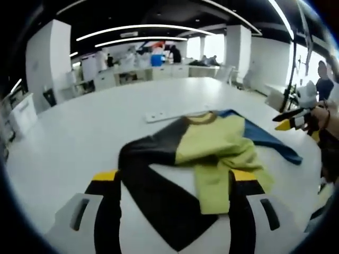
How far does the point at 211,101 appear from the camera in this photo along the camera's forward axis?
1.693 ft

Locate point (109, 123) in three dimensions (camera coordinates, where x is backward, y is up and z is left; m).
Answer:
(-0.351, 0.004, 0.225)

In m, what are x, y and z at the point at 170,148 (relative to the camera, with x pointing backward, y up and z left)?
(-0.248, -0.054, 0.006)

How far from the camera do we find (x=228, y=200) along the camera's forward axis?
0.488ft

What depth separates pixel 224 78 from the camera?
223.0 cm

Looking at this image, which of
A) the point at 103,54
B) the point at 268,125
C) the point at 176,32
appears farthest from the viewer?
the point at 176,32

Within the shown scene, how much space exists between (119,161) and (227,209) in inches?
8.79

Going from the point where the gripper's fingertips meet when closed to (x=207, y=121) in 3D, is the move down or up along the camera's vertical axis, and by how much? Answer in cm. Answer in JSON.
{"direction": "up", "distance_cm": 5.9}

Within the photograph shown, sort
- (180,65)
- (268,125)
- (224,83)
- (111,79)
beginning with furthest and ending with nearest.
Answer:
(180,65) → (111,79) → (224,83) → (268,125)

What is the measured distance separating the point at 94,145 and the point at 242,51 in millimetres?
4683

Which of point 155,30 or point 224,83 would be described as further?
point 155,30

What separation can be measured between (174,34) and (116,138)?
6953mm

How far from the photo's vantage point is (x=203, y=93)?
60.1 centimetres

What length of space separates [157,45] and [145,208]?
6484mm

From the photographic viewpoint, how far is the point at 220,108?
452 millimetres

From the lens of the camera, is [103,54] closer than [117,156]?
No

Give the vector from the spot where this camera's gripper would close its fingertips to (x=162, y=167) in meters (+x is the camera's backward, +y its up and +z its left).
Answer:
(-0.096, -0.039, 0.020)

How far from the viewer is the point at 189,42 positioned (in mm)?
5090

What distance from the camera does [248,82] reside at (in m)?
2.614

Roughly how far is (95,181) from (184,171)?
0.567 ft

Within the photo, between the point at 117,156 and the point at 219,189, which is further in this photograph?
the point at 117,156

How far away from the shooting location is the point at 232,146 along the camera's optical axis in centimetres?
19.6

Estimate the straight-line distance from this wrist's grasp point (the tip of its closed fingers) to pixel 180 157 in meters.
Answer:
0.094

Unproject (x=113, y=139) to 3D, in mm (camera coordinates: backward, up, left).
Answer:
(-286, -42, 169)

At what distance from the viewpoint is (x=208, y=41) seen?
4323 millimetres

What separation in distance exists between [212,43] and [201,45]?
0.676 meters

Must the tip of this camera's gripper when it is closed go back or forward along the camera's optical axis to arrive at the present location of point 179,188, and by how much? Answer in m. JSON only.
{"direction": "forward", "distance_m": 0.051}
